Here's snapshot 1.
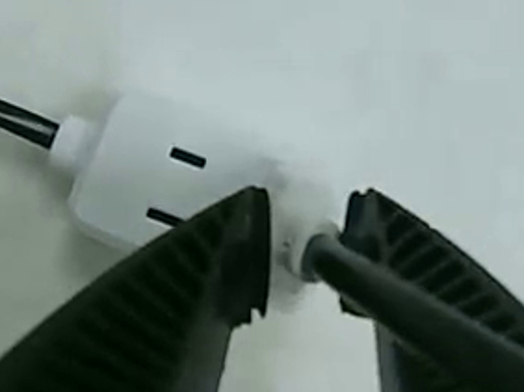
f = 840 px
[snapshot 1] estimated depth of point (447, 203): 7.1 inches
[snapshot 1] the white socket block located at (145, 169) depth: 6.6 inches
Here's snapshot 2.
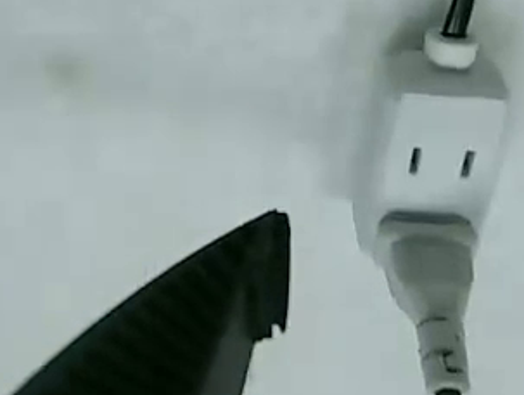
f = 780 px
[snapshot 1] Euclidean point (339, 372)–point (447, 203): 1.7 inches
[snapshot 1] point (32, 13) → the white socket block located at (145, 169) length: 1.8 inches
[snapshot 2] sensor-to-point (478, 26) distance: 7.5 inches
